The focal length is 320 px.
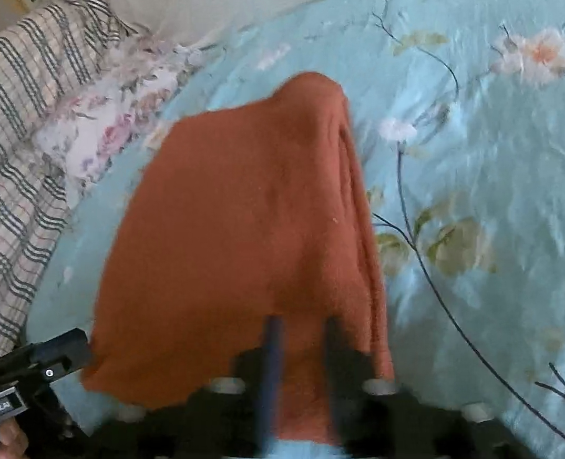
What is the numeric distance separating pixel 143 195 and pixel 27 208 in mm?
434

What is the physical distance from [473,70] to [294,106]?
0.181 meters

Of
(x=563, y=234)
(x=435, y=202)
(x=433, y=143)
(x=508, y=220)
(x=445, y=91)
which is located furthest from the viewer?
(x=445, y=91)

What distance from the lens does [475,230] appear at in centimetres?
14.9

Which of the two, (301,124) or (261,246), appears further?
(301,124)

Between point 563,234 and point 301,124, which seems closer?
point 563,234

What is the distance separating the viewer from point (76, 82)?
0.606 meters

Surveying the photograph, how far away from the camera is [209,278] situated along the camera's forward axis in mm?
180

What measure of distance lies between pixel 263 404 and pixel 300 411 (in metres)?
0.051

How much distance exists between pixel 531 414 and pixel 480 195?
12.4cm

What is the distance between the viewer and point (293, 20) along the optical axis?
48.2cm

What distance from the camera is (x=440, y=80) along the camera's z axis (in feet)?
0.840

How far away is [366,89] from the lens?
11.39 inches

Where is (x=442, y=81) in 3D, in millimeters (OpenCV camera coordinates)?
(149, -141, 253)

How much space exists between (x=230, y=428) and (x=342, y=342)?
0.153 ft

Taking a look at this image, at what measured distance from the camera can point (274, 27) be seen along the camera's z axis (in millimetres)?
509

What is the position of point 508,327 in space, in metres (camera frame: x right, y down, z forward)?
(0.094, 0.041, 0.106)

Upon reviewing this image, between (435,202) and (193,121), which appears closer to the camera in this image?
(435,202)

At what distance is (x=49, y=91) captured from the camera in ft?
1.786

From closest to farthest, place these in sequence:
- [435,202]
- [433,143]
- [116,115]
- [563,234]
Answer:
[563,234] < [435,202] < [433,143] < [116,115]

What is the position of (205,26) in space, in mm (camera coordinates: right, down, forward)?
(-176, -449, 597)

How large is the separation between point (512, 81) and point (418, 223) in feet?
0.576

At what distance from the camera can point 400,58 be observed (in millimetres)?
297
